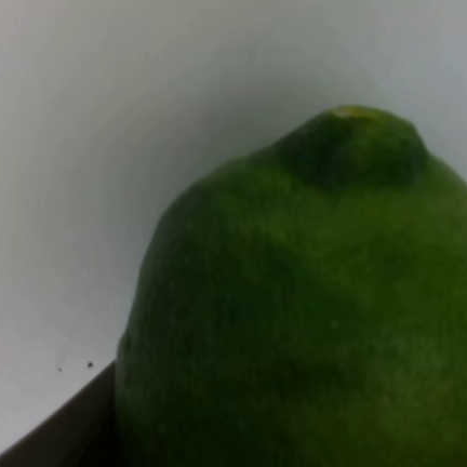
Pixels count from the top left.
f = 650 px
The end effector points straight at the fruit at pixel [328, 305] after shifting 0.00 metres to the left and 0.04 metres up.
